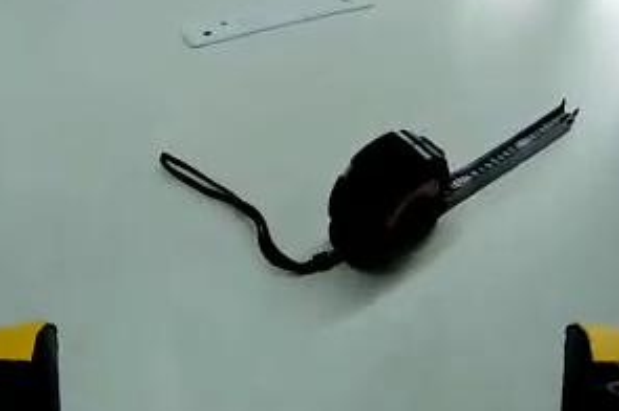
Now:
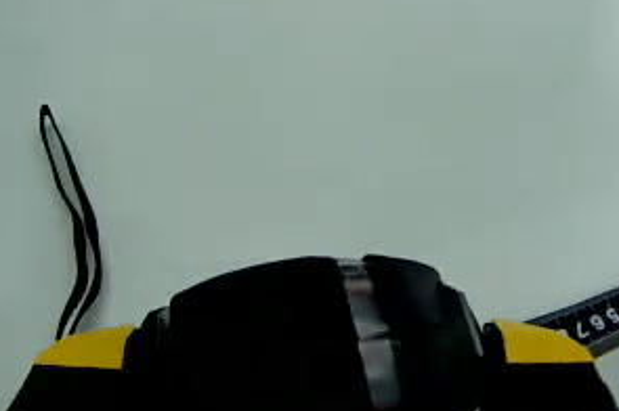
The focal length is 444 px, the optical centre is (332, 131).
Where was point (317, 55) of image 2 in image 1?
[297, 93]
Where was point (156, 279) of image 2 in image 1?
[292, 212]
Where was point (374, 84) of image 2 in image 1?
[335, 101]
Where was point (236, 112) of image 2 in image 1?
[276, 131]
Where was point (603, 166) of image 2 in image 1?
[465, 108]
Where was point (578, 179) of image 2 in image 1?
[454, 117]
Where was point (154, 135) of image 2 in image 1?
[240, 153]
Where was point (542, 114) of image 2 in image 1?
[424, 92]
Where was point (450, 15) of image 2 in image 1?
[352, 53]
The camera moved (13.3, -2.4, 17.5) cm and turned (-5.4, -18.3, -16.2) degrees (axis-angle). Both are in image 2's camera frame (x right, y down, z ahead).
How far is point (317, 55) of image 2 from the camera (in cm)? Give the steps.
Same point in image 1: (297, 93)
Lens distortion: small
Without the rotation = (297, 93) rotated by (5.4, 18.3, 16.2) degrees = (459, 61)
Shift in x = 459 - 317 = 142 px
Pixels from centre = 459 - 332 = 127 px
Depth = (focal length × move right - pixels from centre × move ahead) / shift = (444 × 13.3 - 127 × 17.5) / 142 = (5905.2 - 2222.5) / 142 = 3682.7 / 142 = 25.9 cm
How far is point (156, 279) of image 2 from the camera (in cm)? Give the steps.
Same point in image 1: (292, 212)
Lens distortion: too large to triangulate
Estimated depth ≈ 15.8 cm
